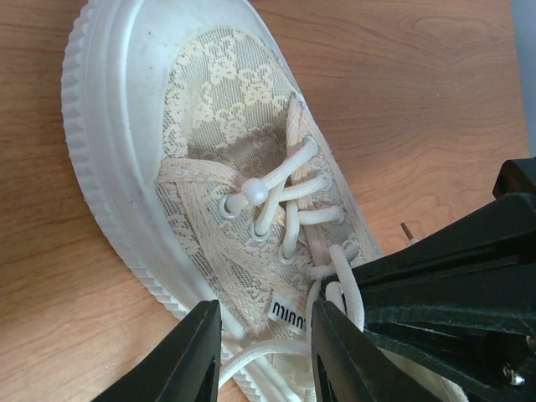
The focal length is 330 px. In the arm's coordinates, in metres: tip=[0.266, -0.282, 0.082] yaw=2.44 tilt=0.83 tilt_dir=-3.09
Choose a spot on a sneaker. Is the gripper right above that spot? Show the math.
Sneaker: at (214, 188)
Spot straight below the gripper: (225, 306)
Offset right in the image ≈ -0.006 m
Offset up in the image ≈ 0.041 m
Image right, in the arm's axes = (cos(yaw), sin(yaw)) = (cos(2.44), sin(2.44)) = (-0.764, 0.645)
Image up, in the arm's axes = (-sin(yaw), cos(yaw)) = (-0.645, -0.764)
Move = offset right × image right + offset up × image up = -0.006 × (-0.764, 0.645) + 0.041 × (-0.645, -0.764) = (-0.022, -0.035) m
Target = tip + move = (0.266, -0.282) + (-0.022, -0.035) = (0.244, -0.317) m
Distance to move = √((-0.022)² + (-0.035)²) = 0.041 m
Lined up (within 0.02 m)? 0.041 ≥ 0.02, so no
